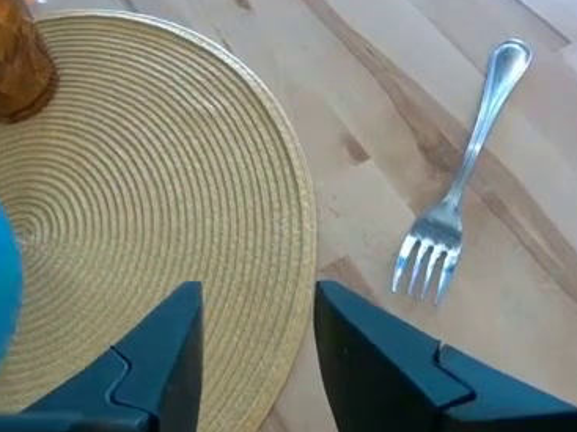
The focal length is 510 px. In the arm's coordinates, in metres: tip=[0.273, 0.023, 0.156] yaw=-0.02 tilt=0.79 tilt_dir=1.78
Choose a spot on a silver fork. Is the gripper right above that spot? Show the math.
Silver fork: pixel (439, 230)
Going straight down, the gripper lands at: (316, 387)
Offset right in the image: about 0.070 m
Offset up in the image: about 0.079 m
Image right, in the arm's axes = (cos(yaw), sin(yaw)) = (cos(-0.02), sin(-0.02)) = (1.000, -0.020)
Image up, in the arm's axes = (-sin(yaw), cos(yaw)) = (0.020, 1.000)
Move = offset right * image right + offset up * image up = 0.070 * (1.000, -0.020) + 0.079 * (0.020, 1.000) = (0.072, 0.078) m
Target = tip + move = (0.273, 0.023) + (0.072, 0.078) = (0.345, 0.101) m
Length of the move = sqrt(0.072^2 + 0.078^2) = 0.106 m
Lined up (within 0.02 m)? 0.106 >= 0.02, so no
